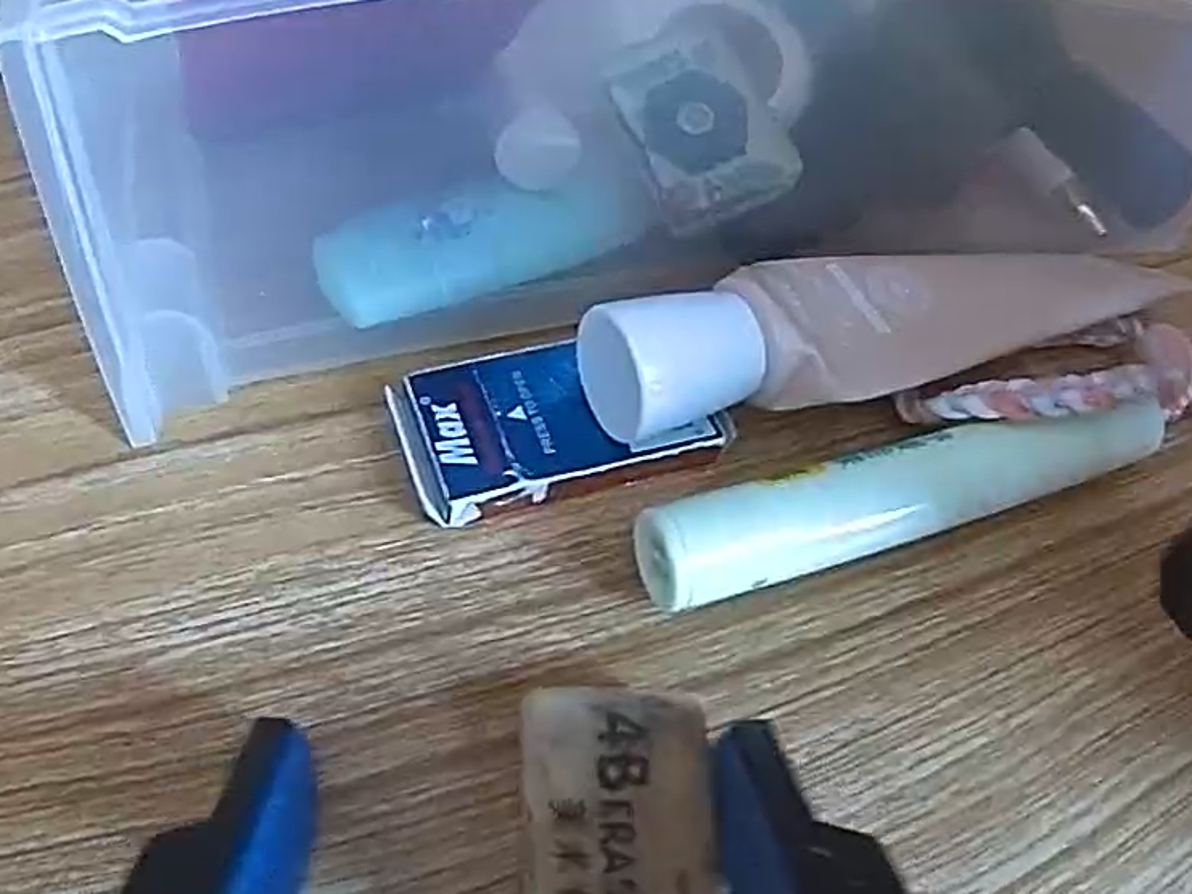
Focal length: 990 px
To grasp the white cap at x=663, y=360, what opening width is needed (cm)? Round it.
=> around 2 centimetres
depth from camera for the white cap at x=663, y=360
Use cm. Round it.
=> around 14 centimetres
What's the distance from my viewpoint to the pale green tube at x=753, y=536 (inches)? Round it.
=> around 5 inches
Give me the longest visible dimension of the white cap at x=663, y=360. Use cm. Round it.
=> around 3 centimetres
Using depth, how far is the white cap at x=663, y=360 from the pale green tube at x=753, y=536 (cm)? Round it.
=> around 3 centimetres
